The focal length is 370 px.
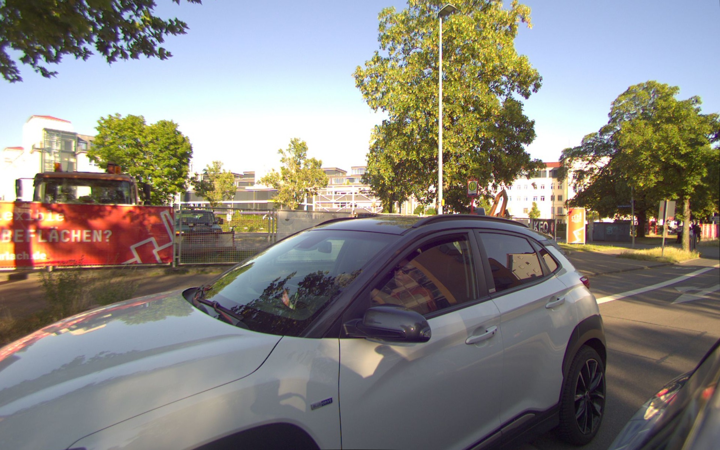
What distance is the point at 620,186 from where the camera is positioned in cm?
3393

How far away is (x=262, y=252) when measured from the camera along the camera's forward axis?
2546mm

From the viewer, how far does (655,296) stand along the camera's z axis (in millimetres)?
8304

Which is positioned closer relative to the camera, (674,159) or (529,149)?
(529,149)

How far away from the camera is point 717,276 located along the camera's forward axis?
12.0 meters

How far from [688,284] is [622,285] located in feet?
6.41

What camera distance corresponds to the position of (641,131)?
67.9ft

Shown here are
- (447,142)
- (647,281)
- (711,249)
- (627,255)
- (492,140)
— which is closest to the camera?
(647,281)

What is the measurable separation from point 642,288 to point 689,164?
58.2 ft

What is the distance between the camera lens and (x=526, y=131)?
1531 centimetres

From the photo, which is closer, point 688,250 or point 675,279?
point 675,279

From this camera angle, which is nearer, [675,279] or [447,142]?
[675,279]

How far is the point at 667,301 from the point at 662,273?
658 centimetres

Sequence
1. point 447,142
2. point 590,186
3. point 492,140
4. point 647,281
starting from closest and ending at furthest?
1. point 647,281
2. point 447,142
3. point 492,140
4. point 590,186

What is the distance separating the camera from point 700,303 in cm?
757

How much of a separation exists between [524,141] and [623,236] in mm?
24016

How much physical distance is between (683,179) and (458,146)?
46.1 feet

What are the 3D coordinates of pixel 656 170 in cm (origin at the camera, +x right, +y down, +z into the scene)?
(1743, -279, 2154)

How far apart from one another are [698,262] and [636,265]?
5.35m

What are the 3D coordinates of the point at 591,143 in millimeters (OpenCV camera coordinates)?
(25439, -8058, 40151)

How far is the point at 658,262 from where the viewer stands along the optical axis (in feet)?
53.2

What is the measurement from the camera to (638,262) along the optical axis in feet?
52.4

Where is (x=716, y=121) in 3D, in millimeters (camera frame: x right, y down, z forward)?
(18931, -4992, 19488)
